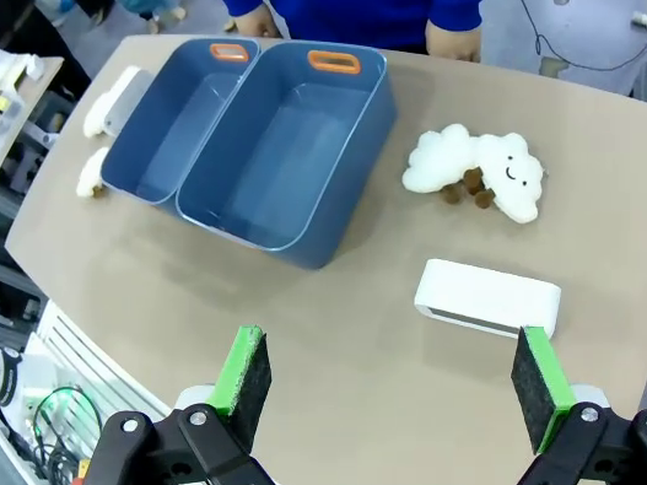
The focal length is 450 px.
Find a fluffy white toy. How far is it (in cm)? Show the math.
Position in the image: (443, 155)
Edges: (402, 175), (474, 142)
Size in pixels = √((474 − 402)² + (175 − 142)²) = 79 px
Real size ≈ 9.3 cm
Depth = focal length × real size / size in pixels = 450 × 9.3 / 79 = 53.0 cm
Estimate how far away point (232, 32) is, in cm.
223.9
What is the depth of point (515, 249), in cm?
48.1
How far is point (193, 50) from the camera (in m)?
0.673
